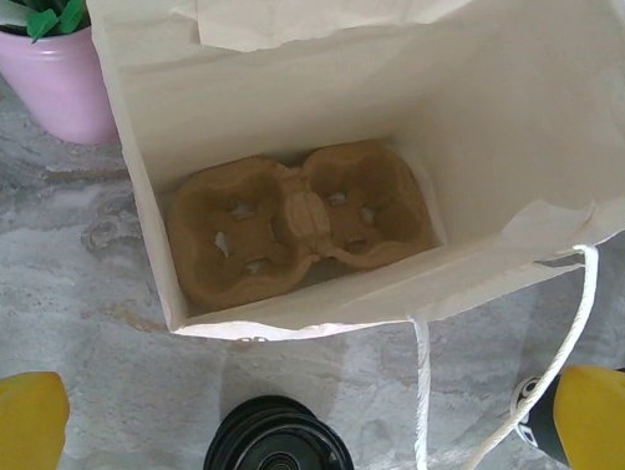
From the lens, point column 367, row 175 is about 41 centimeters away.
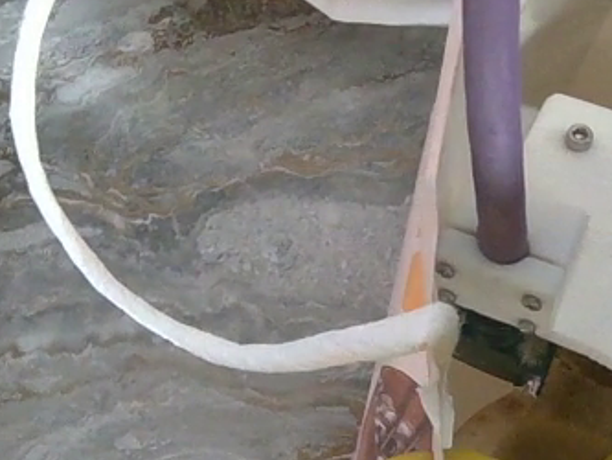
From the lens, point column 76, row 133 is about 37 centimeters away.
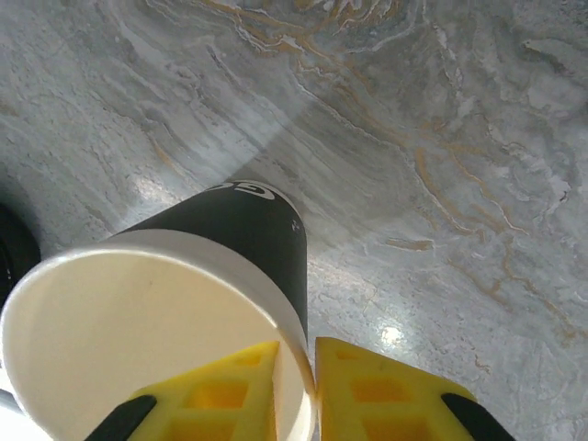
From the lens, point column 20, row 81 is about 18 centimeters away.
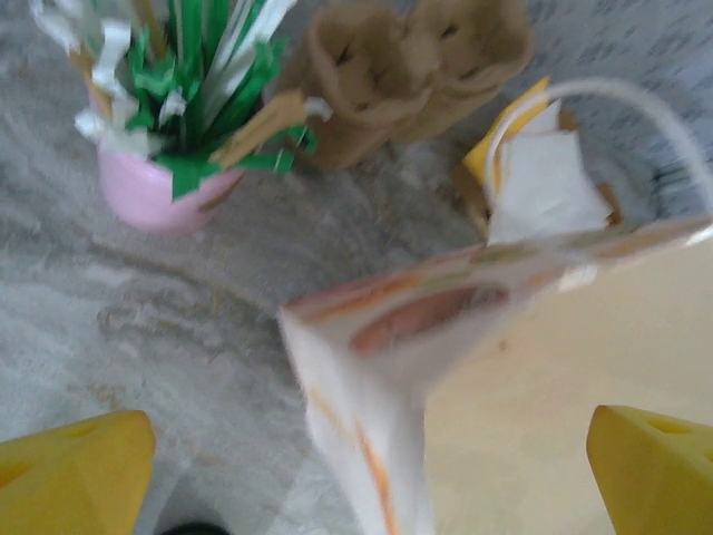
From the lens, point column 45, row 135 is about 36 centimeters away.
